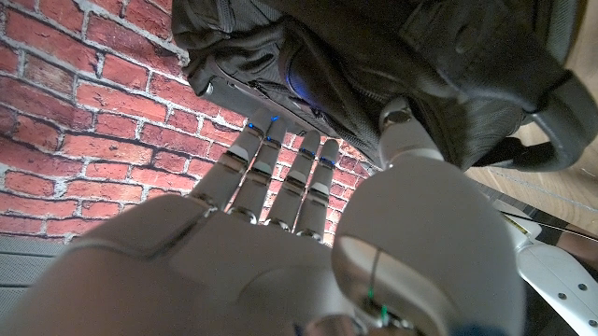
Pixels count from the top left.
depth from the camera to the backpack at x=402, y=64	4.4 inches.
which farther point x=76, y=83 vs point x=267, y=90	Point x=76, y=83.
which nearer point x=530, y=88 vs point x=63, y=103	Point x=530, y=88.
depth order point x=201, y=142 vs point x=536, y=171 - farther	Point x=201, y=142.
